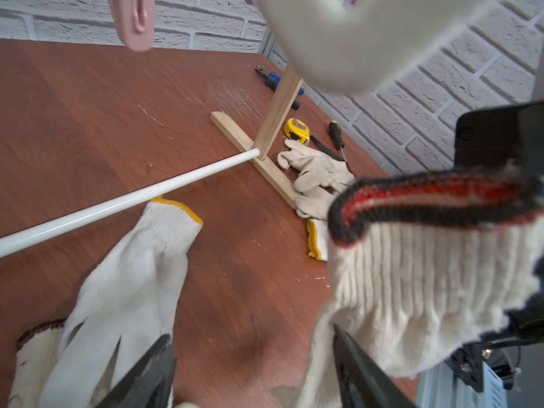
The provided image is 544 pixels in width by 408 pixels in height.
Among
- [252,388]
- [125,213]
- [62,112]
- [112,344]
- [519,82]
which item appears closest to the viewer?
[112,344]

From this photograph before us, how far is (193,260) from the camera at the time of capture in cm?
25.4

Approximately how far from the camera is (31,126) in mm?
252

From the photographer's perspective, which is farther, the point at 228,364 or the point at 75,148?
the point at 75,148

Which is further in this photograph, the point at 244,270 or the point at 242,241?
the point at 242,241

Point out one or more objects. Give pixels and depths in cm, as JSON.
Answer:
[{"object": "white glove", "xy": [132, 282], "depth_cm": 19.1}, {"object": "white rod", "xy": [92, 212], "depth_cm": 21.2}, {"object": "dark red cuff", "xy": [39, 328], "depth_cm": 15.4}]

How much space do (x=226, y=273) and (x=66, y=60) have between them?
0.394 m

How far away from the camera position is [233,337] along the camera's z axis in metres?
0.229

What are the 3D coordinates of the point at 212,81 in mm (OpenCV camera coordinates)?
(-131, -247, 492)

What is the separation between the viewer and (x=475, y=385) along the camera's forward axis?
0.339 meters

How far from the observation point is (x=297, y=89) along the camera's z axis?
12.42 inches

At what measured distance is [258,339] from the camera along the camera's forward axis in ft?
0.788

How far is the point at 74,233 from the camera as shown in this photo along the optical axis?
21.3 cm

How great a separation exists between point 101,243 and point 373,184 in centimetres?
25.3

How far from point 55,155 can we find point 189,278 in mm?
204

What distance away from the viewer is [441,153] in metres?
0.611

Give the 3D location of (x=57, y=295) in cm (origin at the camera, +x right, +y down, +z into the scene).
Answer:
(-18.4, 7.4, 18.1)

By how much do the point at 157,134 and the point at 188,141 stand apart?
4.5 cm
